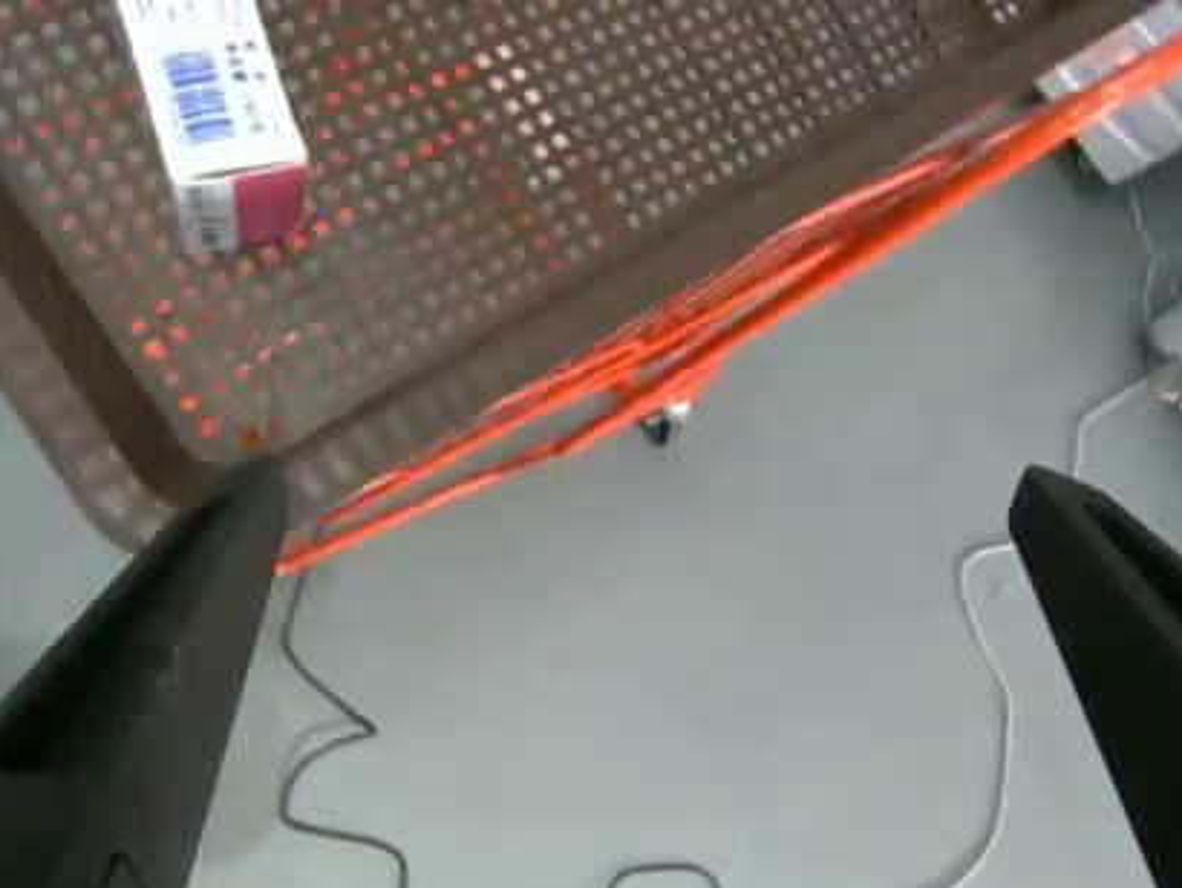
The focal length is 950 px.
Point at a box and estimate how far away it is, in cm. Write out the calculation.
Pixel: (214, 105)
Opposite edges: (154, 133), (287, 95)
Span in the image = sqrt((287 - 154)**2 + (133 - 95)**2) = 138 px
Actual span ~ 4.2 cm
Depth = focal length * actual span / span in the image = 950 * 4.2 / 138 = 28.9 cm
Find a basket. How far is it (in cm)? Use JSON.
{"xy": [624, 174], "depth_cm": 40.5}
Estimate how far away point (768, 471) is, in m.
1.291
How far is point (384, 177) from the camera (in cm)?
37.3
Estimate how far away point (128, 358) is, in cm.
33.8
